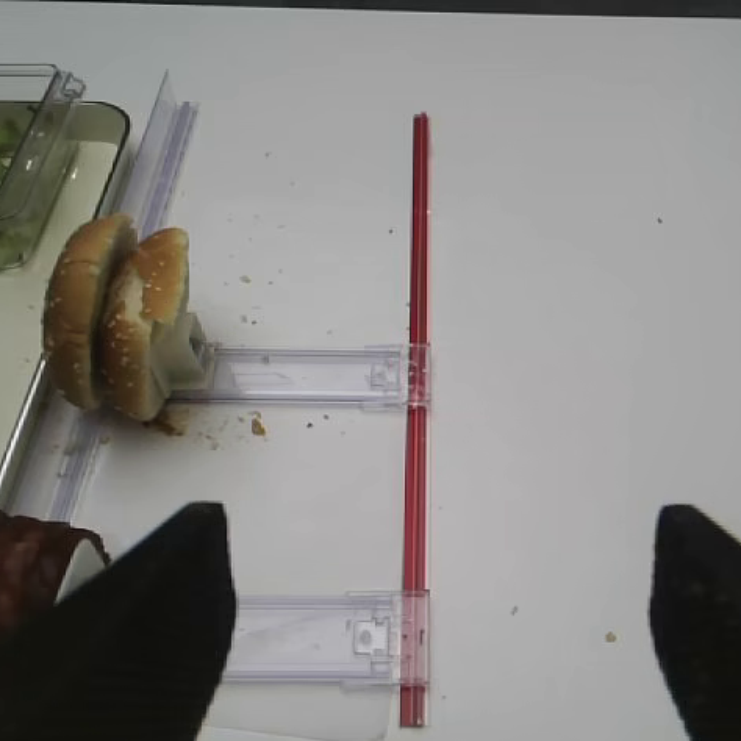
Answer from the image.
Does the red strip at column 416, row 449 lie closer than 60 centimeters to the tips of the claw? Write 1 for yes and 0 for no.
1
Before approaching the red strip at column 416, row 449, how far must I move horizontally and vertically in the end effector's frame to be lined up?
left: 1.2 centimeters, down: 11.2 centimeters
